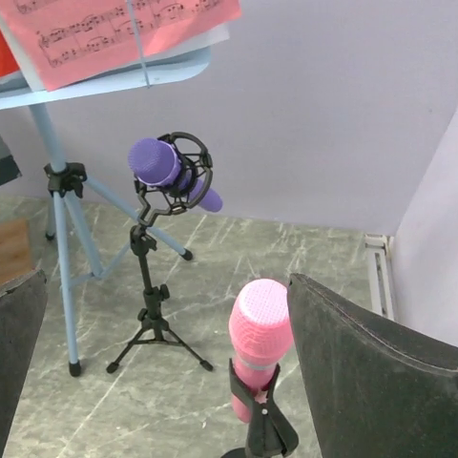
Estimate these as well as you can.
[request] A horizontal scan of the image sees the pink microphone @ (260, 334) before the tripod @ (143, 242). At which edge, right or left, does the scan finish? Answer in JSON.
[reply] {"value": "left"}
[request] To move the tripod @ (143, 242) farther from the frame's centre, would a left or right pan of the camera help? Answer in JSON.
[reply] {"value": "right"}
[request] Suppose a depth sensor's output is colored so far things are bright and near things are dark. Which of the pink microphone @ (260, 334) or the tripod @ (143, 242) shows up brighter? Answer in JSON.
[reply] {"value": "the tripod"}
